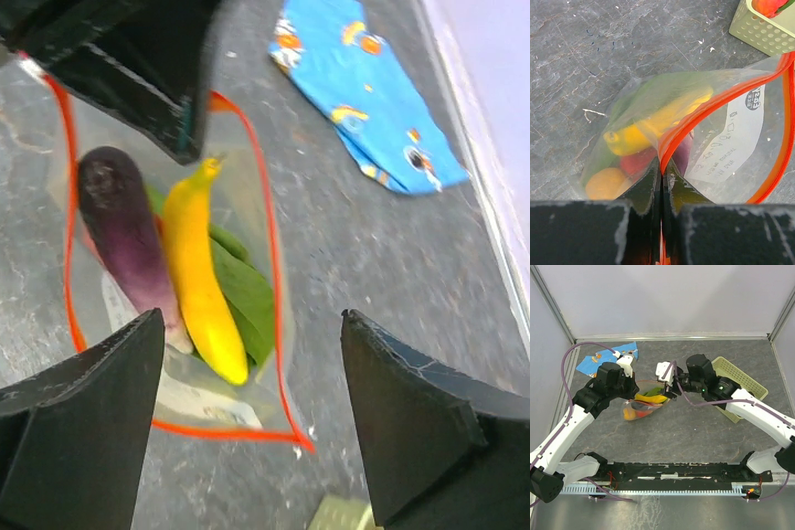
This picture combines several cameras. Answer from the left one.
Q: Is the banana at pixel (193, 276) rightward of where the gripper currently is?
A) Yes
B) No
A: B
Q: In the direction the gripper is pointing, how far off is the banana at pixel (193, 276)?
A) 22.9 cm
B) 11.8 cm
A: B
